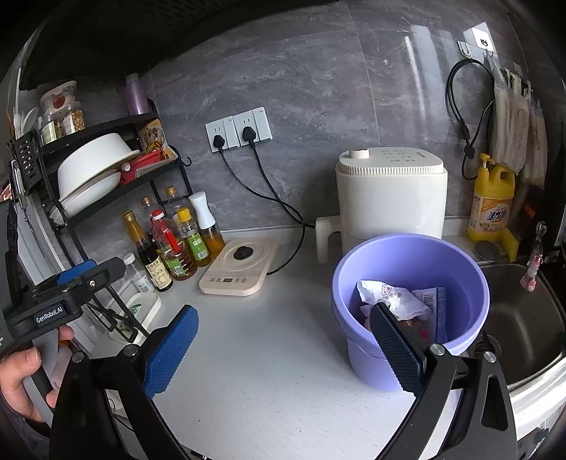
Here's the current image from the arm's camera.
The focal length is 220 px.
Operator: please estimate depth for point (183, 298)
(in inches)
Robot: That's 20.4 inches.
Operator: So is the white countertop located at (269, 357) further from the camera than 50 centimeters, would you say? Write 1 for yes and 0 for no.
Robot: 0
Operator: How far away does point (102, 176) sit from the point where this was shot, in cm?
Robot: That's 30.2 centimeters.
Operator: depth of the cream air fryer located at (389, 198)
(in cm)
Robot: About 28.8 centimeters.
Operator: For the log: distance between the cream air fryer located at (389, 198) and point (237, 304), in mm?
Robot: Close to 374 millimeters.
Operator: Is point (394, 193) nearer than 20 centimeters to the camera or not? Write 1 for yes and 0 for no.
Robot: 0
